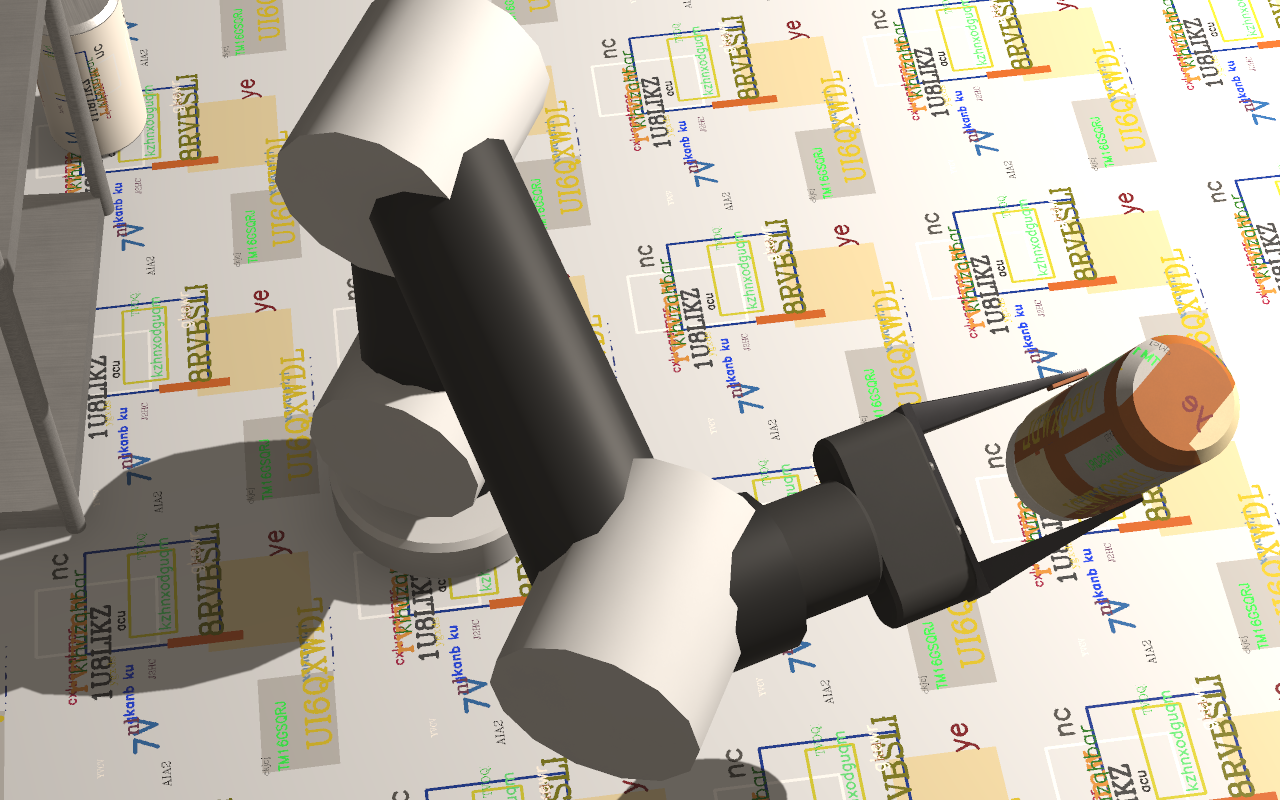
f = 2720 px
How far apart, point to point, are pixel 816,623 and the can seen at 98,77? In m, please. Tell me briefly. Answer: The Euclidean distance from pixel 816,623 to the can seen at 98,77 measures 0.60 metres.
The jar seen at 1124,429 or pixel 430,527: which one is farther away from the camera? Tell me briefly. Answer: Depth comparison of the jar seen at 1124,429 and pixel 430,527: the farther is pixel 430,527.
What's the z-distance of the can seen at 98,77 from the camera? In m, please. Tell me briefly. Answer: In camera coordinates, the can seen at 98,77 has a depth of 1.77 metres.
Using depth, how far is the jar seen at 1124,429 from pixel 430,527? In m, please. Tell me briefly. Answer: The jar seen at 1124,429 and pixel 430,527 are 0.47 metres apart.
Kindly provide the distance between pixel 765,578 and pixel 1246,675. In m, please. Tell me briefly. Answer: The distance from pixel 765,578 to pixel 1246,675 is 0.42 metres.
